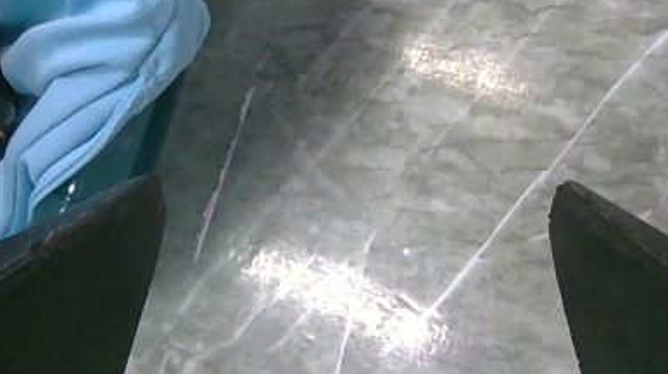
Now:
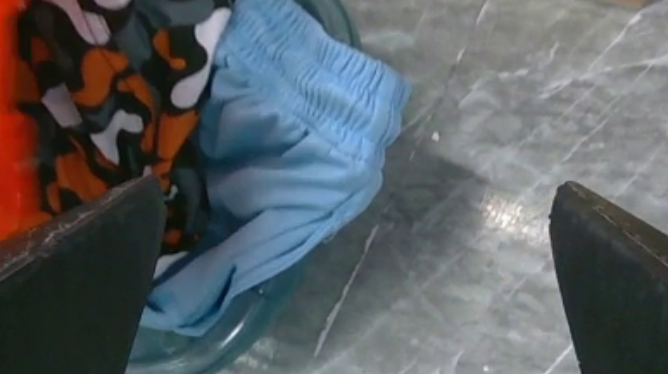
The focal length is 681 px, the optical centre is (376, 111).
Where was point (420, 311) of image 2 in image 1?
[317, 189]
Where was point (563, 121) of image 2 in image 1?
out of view
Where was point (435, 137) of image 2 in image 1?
out of view
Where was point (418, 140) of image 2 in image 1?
out of view
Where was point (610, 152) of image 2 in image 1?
out of view
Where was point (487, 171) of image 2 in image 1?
out of view
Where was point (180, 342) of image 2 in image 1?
out of view
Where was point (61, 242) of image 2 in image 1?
on the gripper
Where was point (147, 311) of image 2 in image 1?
out of view
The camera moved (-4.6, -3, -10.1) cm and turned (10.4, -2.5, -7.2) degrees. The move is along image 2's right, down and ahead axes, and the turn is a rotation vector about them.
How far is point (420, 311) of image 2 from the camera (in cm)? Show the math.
Match in image 1: (317, 189)
Lens distortion: small
With the camera's turn undone = (317, 189) rotated by (-10.4, 2.5, 7.2) degrees = (328, 311)
Parallax in x = 328 - 420 = -92 px
Pixels from centre = 328 - 376 = -48 px
Depth = (focal length × move right - pixels from centre × move ahead) / parallax = (681 × (-4.6) - (-48) × (-10.1)) / (-92) = (-3132.6 - 484.8) / (-92) = -3617.4 / (-92) = 39.3 cm
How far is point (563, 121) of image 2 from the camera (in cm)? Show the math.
Match in image 1: out of view, so can't triangulate
Estimated depth ≈ 39.8 cm
